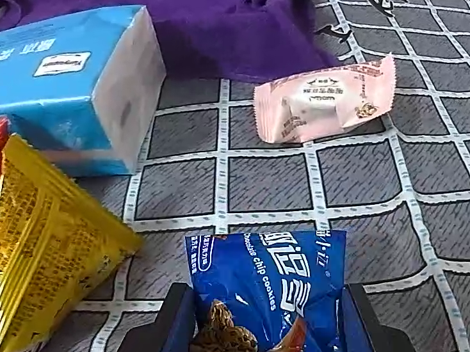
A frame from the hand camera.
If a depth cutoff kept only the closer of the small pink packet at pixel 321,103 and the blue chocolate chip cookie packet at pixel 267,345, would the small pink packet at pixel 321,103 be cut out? yes
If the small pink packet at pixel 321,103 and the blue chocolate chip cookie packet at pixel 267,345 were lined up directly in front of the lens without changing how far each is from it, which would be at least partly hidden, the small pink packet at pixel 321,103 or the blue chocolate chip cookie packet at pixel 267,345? the small pink packet
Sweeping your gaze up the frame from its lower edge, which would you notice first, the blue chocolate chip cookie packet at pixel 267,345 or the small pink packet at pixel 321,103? the blue chocolate chip cookie packet
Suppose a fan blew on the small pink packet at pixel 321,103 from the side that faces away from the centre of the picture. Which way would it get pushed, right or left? left
